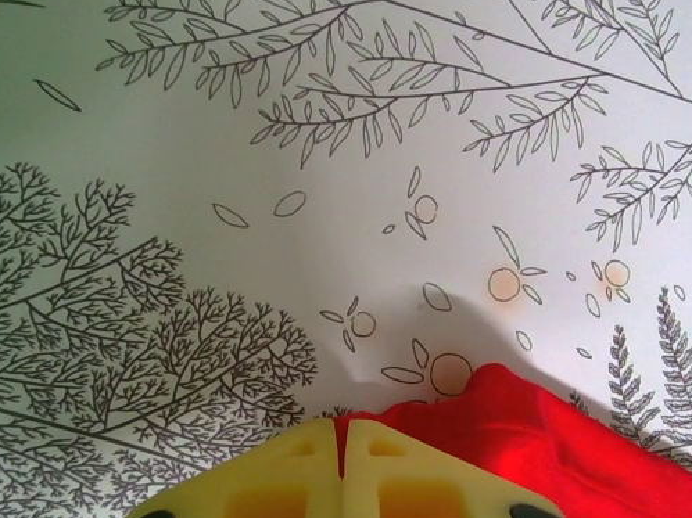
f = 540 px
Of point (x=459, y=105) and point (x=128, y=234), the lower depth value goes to point (x=128, y=234).
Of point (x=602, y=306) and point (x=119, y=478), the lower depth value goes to point (x=119, y=478).
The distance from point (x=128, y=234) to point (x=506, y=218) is 82 mm.
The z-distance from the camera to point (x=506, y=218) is 126 mm.
